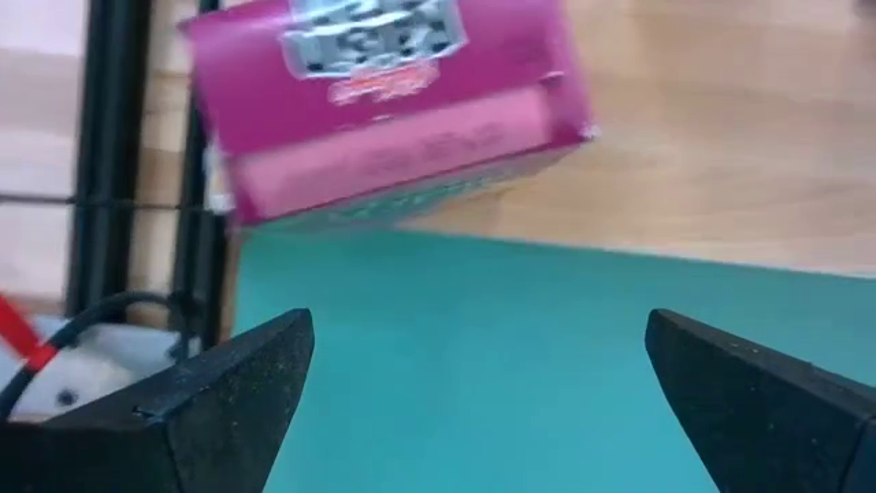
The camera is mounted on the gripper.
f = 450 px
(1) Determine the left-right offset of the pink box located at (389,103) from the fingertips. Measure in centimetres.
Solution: left: 1.9
